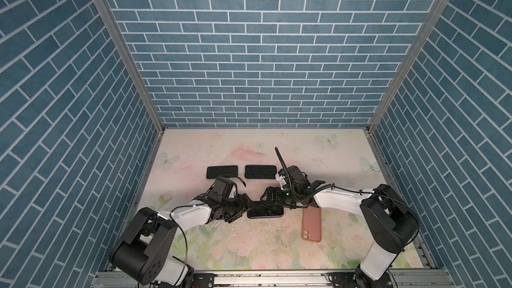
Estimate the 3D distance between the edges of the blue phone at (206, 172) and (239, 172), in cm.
15.5
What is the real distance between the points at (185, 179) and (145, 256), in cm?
60.6
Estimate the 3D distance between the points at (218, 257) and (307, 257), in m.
0.327
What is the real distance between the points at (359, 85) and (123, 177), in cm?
114.2
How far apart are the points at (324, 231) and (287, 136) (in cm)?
52.7
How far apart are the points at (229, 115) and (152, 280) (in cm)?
88.1
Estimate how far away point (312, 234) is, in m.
0.871
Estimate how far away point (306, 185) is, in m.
0.748
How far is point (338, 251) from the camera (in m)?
0.831
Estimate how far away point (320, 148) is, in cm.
115.7
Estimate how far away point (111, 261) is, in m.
0.447
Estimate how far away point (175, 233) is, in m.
0.477
